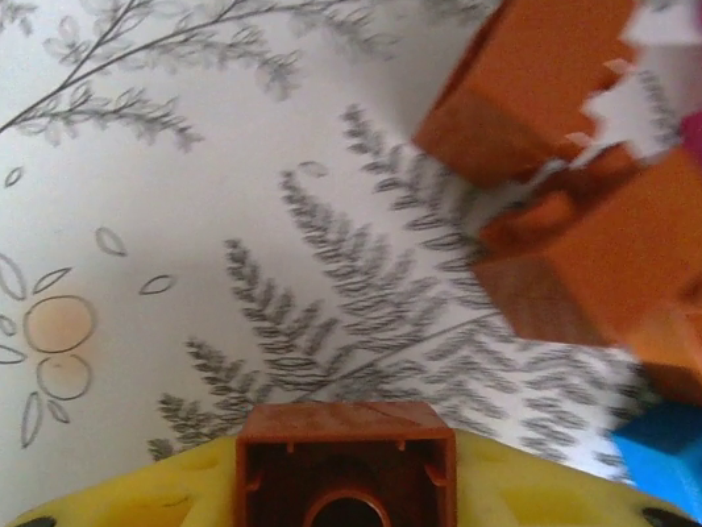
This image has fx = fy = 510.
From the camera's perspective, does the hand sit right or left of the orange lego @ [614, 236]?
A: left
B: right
A
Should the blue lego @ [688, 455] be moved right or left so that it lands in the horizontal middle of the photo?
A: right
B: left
B
